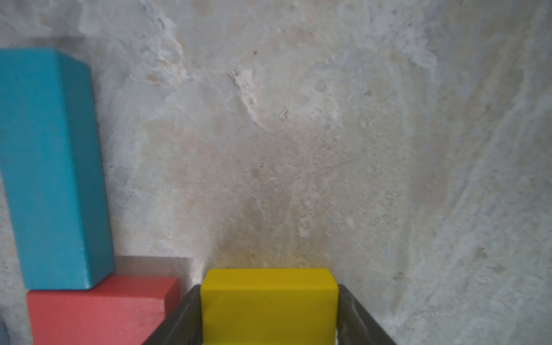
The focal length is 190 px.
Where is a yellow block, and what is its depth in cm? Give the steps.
Position in the image: (263, 306)
Endpoints: (201, 306), (337, 306)
Size in the image = 337 - 201 = 136 px
True size ≈ 5.8 cm
Depth = focal length × true size / size in the image = 190 × 5.8 / 136 = 8.1 cm
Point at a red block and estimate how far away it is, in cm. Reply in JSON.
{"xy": [116, 313], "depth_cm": 8.6}
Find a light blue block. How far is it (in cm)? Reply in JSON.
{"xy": [50, 162], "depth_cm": 7.8}
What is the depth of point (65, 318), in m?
0.086
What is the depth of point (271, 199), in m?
0.094
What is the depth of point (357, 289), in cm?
10.1
